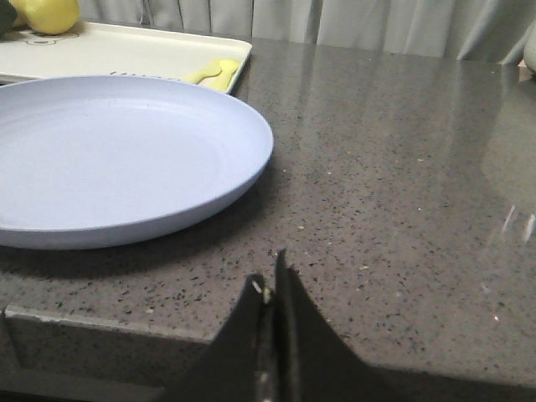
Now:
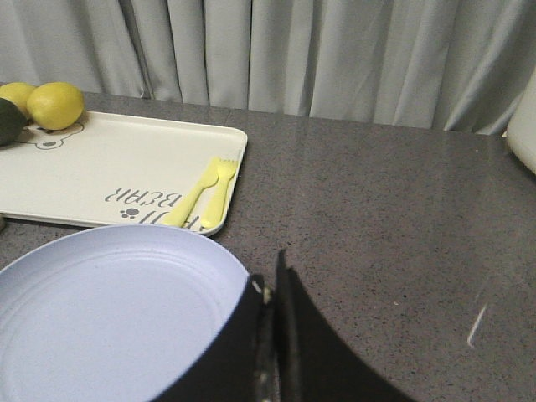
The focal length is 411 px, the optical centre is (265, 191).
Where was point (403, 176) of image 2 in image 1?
[417, 84]
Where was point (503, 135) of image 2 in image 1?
[519, 64]
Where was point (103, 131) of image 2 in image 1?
[98, 38]
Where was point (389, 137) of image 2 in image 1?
[400, 61]
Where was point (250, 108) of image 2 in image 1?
[254, 35]
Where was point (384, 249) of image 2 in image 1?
[402, 127]
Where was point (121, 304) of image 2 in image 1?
[112, 144]
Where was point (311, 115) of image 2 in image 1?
[319, 43]
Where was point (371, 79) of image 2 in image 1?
[381, 1]
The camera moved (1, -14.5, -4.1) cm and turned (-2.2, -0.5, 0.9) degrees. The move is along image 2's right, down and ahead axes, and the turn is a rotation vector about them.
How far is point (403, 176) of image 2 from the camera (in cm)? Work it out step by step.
Match in image 1: (417, 84)
Lens distortion: small
With the camera's turn undone = (417, 84) rotated by (2.2, 0.5, -0.9) degrees = (421, 64)
Shift in y = 64 − 176 = -112 px
Pixels from centre = 64 − 191 = -127 px
Depth = (focal length × move down − pixels from centre × move ahead) / shift = (411 × (-14.5) − (-127) × (-4.1)) / (-112) = (-5959.5 − 520.7) / (-112) = -6480.2 / (-112) = 57.9 cm
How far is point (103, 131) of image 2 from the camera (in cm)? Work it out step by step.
Match in image 1: (98, 38)
Lens distortion: small
With the camera's turn undone = (98, 38) rotated by (2.2, 0.5, -0.9) degrees = (97, 23)
Shift in y = 23 − 131 = -108 px
Pixels from centre = 23 − 191 = -168 px
Depth = (focal length × move down − pixels from centre × move ahead) / shift = (411 × (-14.5) − (-168) × (-4.1)) / (-108) = (-5959.5 − 688.8) / (-108) = -6648.3 / (-108) = 61.6 cm
